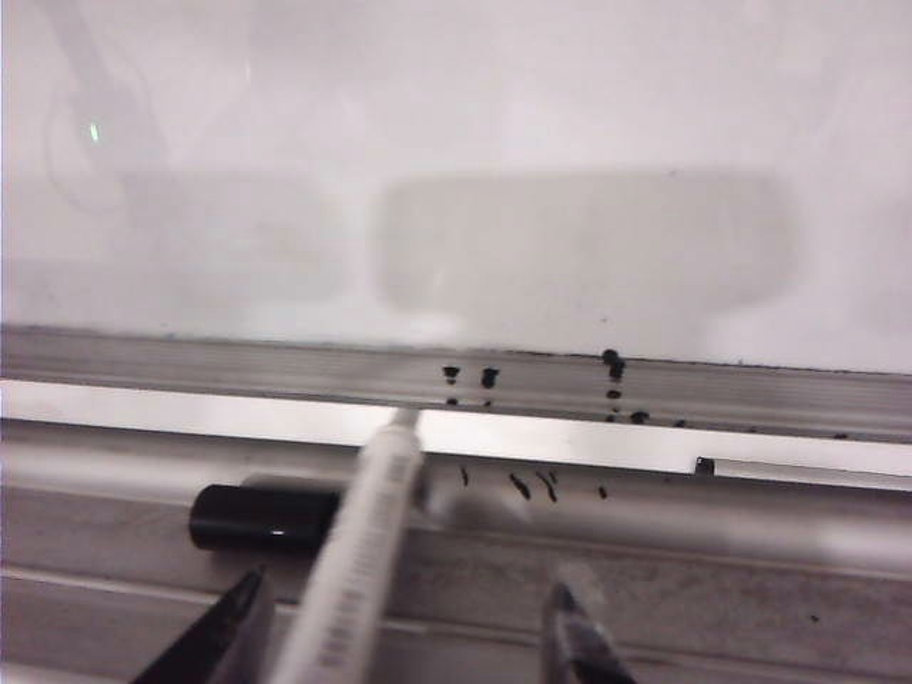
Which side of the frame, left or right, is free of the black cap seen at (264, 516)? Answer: right
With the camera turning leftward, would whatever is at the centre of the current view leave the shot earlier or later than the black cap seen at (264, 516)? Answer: earlier
